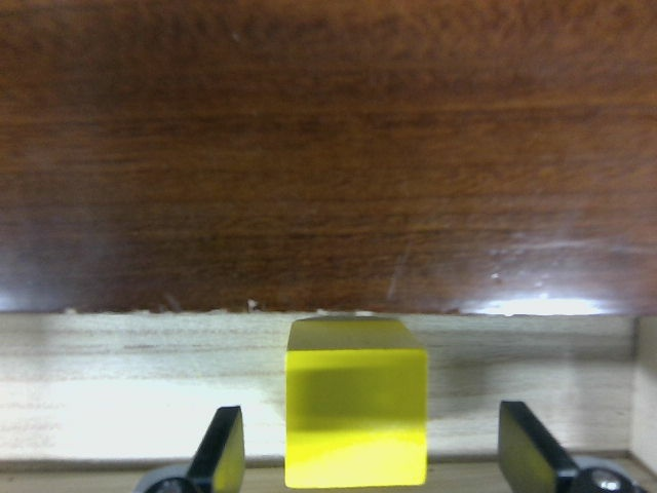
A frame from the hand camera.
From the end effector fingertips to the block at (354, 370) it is 17 millimeters.
